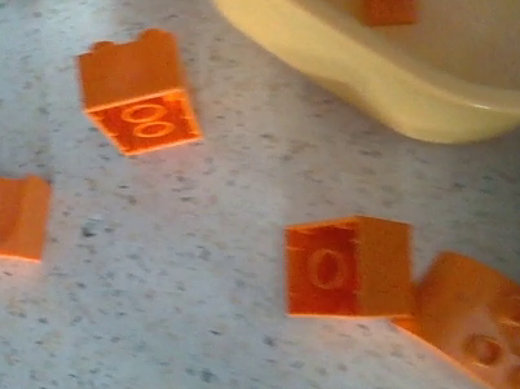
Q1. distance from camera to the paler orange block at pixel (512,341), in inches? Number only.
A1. 6.1

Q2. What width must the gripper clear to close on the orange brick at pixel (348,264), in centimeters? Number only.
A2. 4.0

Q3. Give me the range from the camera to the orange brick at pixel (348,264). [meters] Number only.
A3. 0.160

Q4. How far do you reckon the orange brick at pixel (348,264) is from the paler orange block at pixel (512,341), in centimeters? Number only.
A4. 5.6

